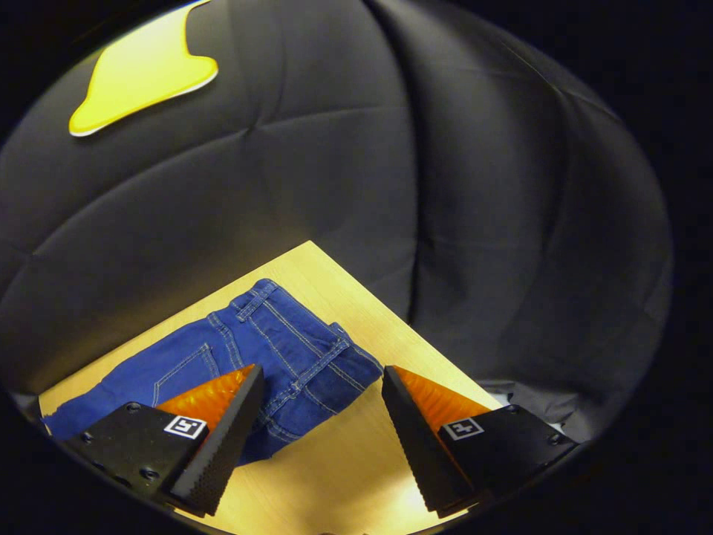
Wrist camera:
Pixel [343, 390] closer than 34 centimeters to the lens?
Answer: yep
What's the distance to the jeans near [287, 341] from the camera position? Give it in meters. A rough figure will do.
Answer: around 0.22 meters
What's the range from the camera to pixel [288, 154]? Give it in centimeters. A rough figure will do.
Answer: around 27 centimeters
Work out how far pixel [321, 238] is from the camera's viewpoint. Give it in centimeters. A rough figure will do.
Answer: around 39 centimeters
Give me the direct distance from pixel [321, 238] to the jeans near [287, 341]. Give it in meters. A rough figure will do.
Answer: around 0.22 meters
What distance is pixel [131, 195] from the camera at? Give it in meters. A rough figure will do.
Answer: around 0.16 meters
